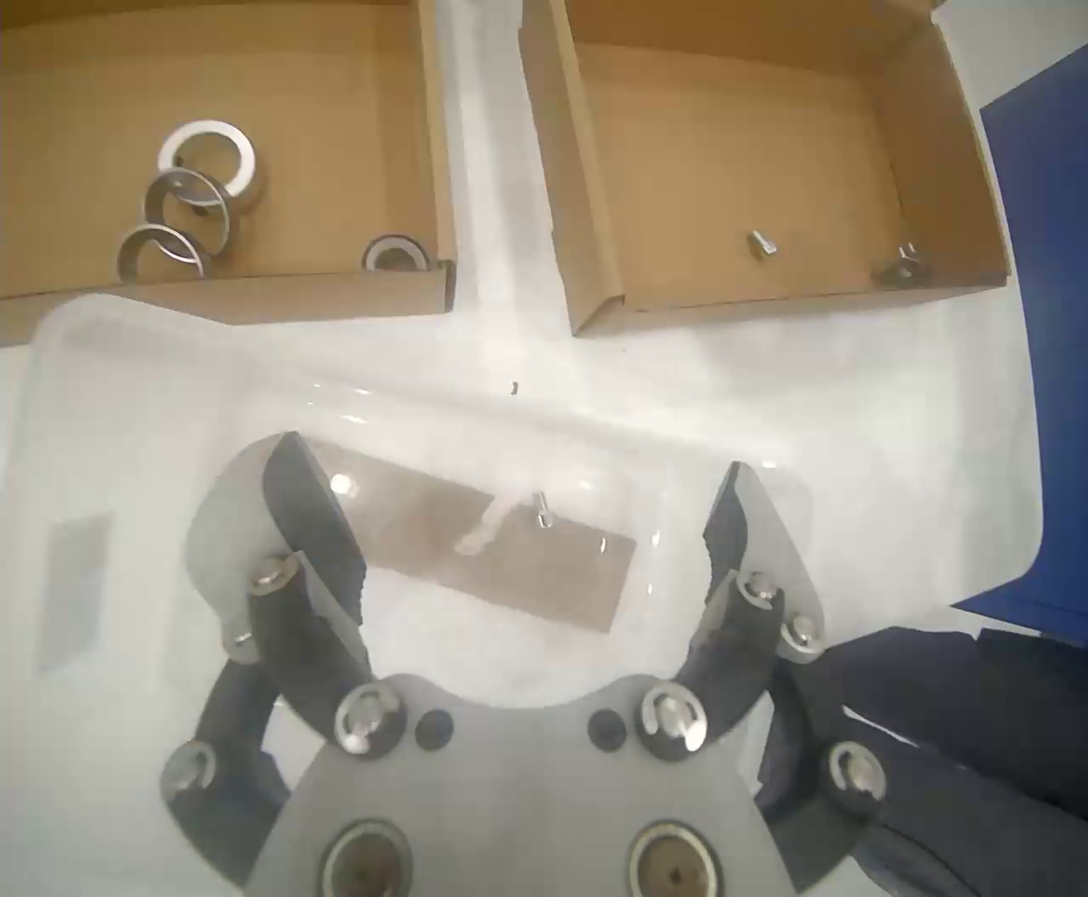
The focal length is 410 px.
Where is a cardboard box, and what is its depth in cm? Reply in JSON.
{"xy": [689, 126], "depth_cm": 28.1}
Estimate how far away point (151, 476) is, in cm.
20.7
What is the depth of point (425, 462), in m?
0.237
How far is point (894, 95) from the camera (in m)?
0.299
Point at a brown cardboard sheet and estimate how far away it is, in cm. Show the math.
Pixel: (417, 524)
Edge pixels: (443, 585), (473, 489)
Span in the image = √((473 - 443)² + (585 - 489)²) = 101 px
Actual span ≈ 5.9 cm
Depth = focal length · actual span / span in the image = 410 · 5.9 / 101 = 24.0 cm
